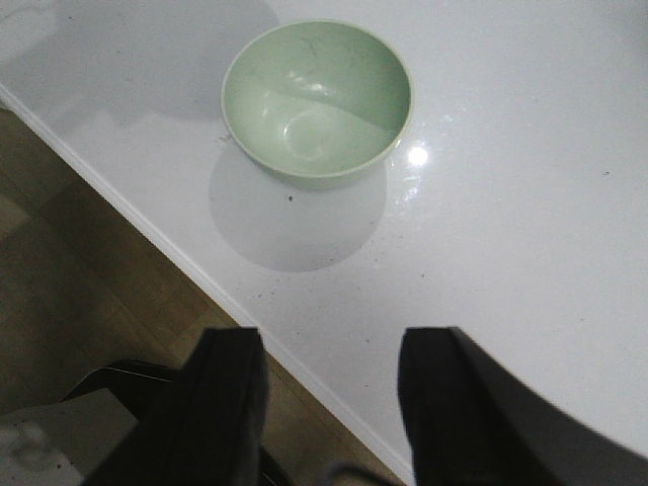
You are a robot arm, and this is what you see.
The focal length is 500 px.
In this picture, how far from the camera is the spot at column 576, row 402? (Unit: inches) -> 12.8 in
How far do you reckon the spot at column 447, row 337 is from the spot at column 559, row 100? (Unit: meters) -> 0.382 m
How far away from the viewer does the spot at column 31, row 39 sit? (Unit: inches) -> 17.3 in
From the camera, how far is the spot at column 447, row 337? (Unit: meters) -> 0.103 m
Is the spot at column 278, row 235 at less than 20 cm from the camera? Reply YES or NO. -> NO
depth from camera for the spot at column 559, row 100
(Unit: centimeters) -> 41.8 cm
